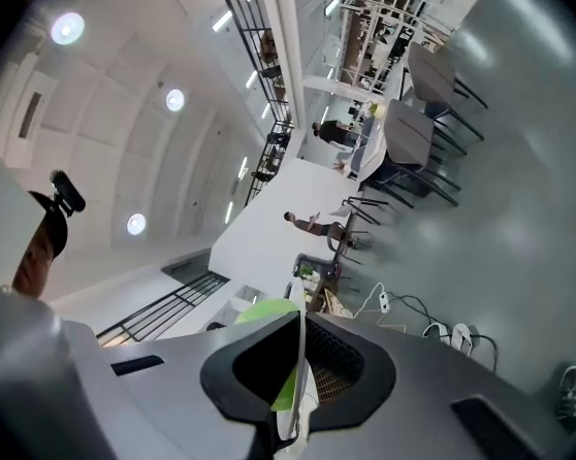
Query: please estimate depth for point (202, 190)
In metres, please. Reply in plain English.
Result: Maybe 6.48 metres.
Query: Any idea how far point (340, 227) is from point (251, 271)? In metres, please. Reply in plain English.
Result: About 2.95 metres, straight-line.
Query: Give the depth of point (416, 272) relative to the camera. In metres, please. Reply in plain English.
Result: About 1.09 metres from the camera.
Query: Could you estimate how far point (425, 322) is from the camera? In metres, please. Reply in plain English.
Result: About 0.78 metres from the camera.
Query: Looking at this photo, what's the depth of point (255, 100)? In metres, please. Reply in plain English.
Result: Around 5.94 metres.
